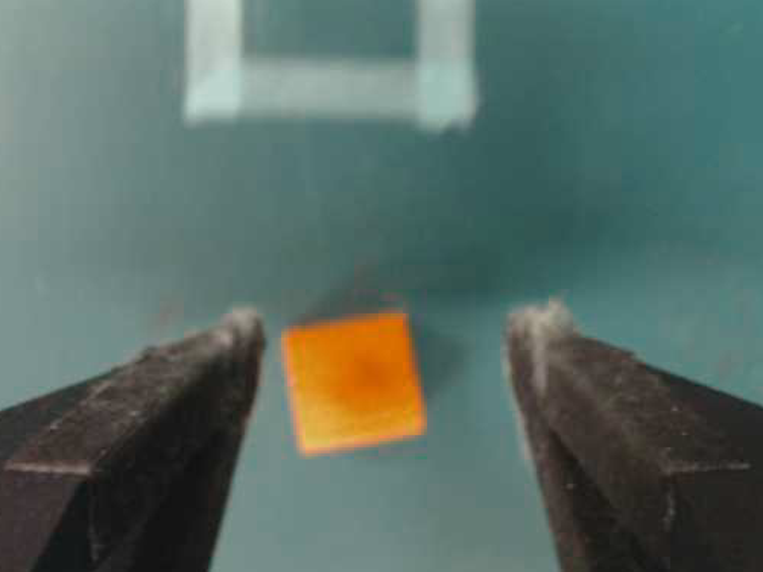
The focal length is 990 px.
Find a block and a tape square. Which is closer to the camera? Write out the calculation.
Block: at (354, 379), depth ~ 20.6 cm
Tape square: at (327, 23), depth ~ 23.4 cm
Depths: 20.6 < 23.4
Closer to the camera: block
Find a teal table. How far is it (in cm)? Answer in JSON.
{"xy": [677, 107], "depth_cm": 23.8}
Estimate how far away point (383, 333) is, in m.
0.209
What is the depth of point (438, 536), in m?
0.227
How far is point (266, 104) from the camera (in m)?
0.231
